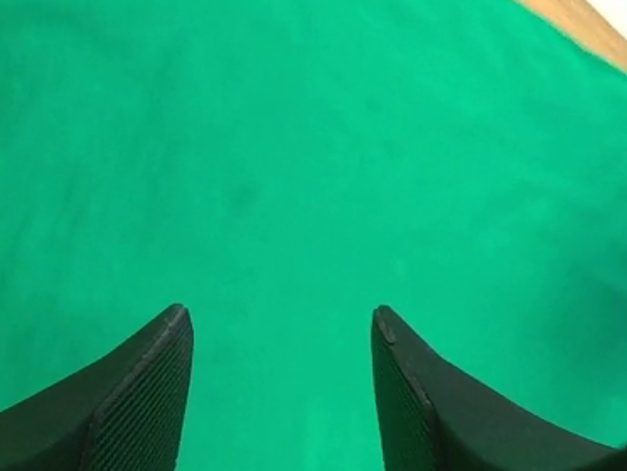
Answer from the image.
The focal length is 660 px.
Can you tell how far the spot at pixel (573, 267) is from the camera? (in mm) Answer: 500 mm
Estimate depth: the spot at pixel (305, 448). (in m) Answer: 0.360 m
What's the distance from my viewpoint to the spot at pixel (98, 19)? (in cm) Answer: 29.8 cm
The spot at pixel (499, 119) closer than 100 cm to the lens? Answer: Yep
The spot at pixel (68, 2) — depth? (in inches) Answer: 11.4 in
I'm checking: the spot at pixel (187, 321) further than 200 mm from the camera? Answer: Nope
